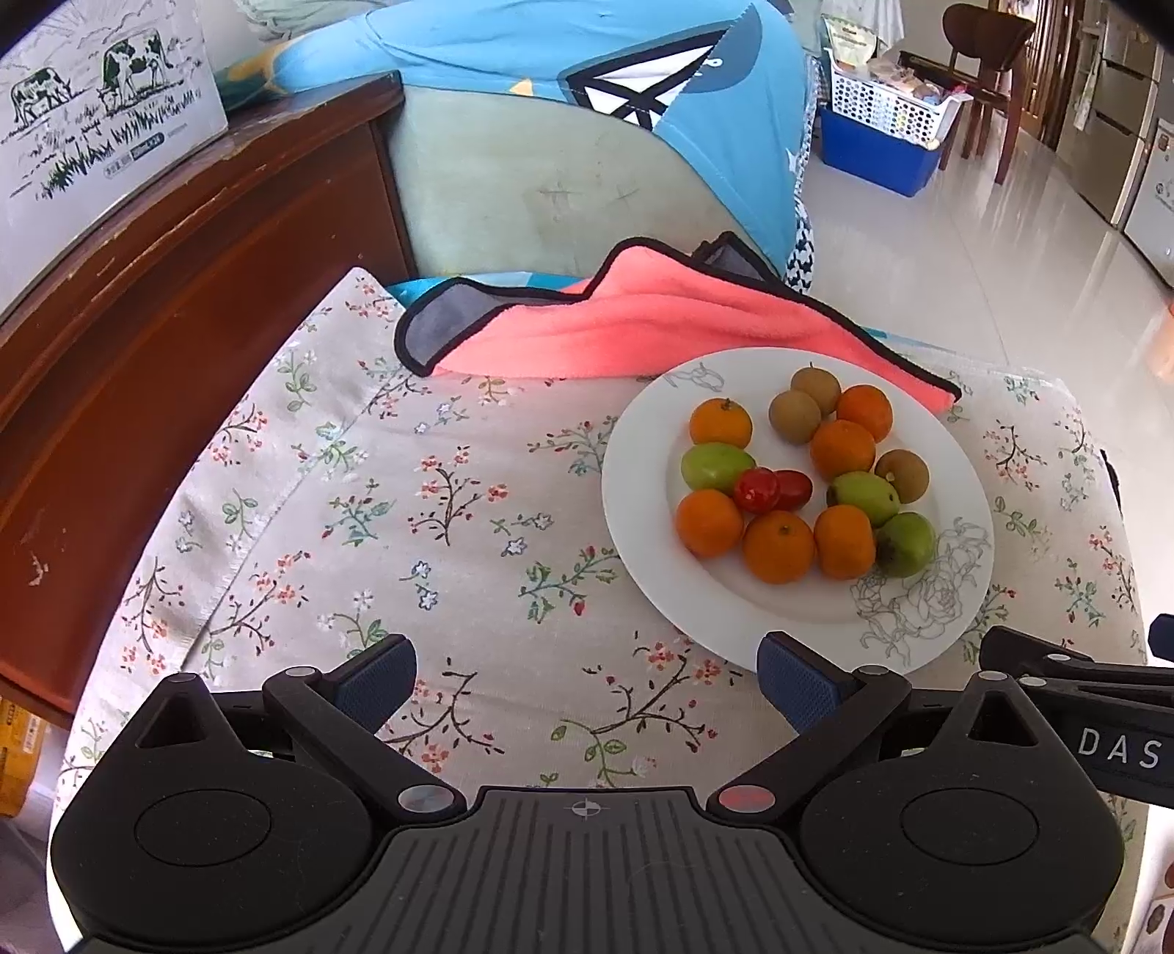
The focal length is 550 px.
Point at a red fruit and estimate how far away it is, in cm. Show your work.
Location: (756, 492)
Endpoints: (755, 467), (755, 514)
Apparent size = 514 - 467 = 47 px
Physical size: about 2.0 cm
Distance = focal length * physical size / apparent size = 550 * 2.0 / 47 = 23.4 cm
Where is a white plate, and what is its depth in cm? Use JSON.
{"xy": [899, 624], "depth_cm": 20.7}
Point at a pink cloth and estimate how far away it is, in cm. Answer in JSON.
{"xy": [654, 312], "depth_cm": 31.4}
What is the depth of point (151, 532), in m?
0.241
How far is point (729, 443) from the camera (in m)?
0.260
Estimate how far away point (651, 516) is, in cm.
24.9
